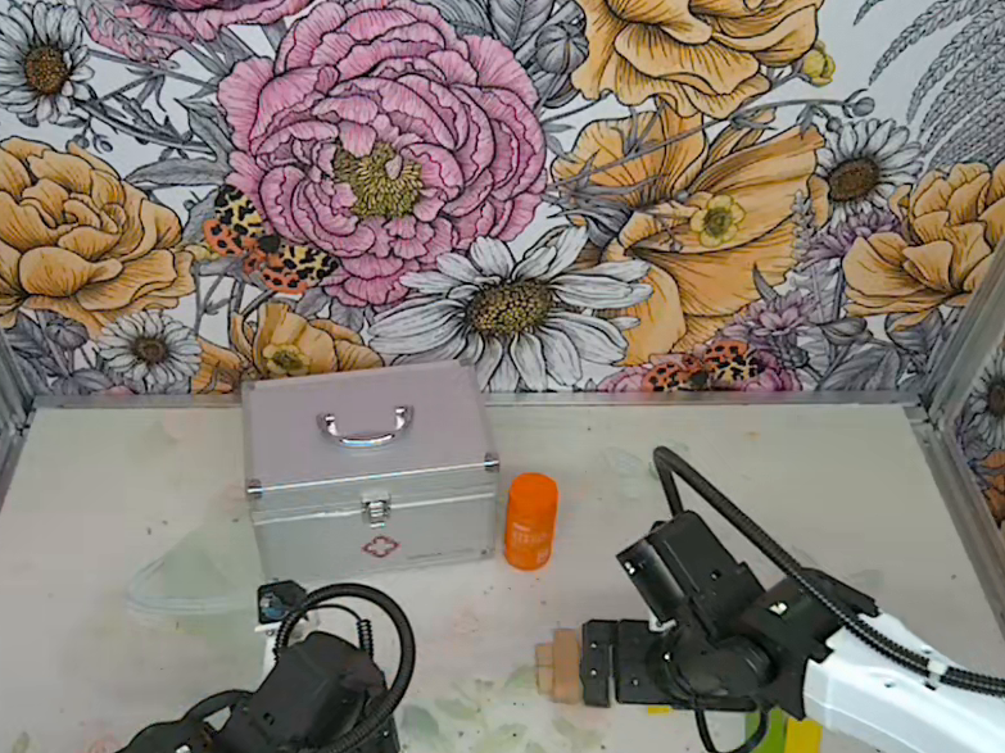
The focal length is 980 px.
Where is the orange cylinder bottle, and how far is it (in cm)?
(530, 500), 102.4 cm
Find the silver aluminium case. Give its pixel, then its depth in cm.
(380, 467), 96.4 cm
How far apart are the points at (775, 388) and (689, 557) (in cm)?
71.0
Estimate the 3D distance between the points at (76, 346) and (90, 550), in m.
0.283
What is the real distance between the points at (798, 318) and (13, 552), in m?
0.969
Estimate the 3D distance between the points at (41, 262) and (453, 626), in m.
0.626
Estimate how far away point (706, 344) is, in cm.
122.4
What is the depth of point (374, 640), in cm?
66.8
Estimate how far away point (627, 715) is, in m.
0.967
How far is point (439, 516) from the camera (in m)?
1.002
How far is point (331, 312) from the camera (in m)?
1.175
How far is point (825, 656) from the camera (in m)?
0.557
